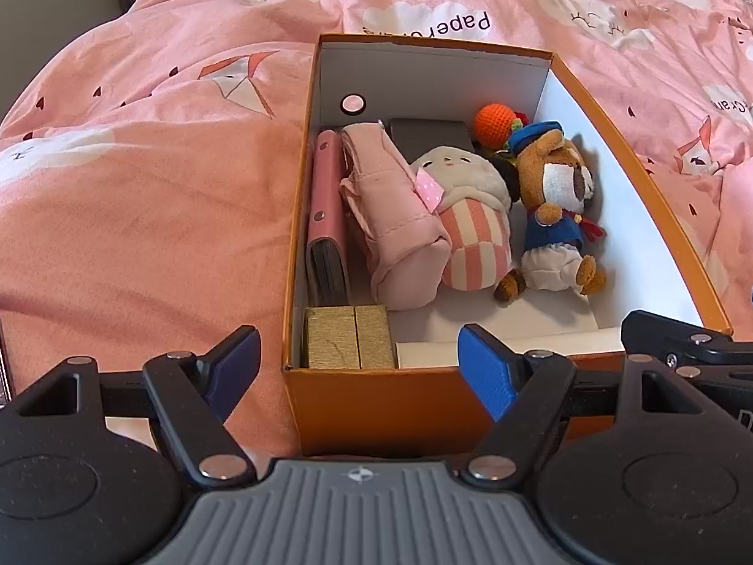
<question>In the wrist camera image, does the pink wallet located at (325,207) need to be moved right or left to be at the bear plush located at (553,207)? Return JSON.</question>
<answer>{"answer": "right"}</answer>
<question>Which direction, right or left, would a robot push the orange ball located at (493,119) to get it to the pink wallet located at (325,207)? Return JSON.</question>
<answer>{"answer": "left"}</answer>
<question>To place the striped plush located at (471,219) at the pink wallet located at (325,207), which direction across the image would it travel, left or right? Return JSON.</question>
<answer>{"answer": "left"}</answer>
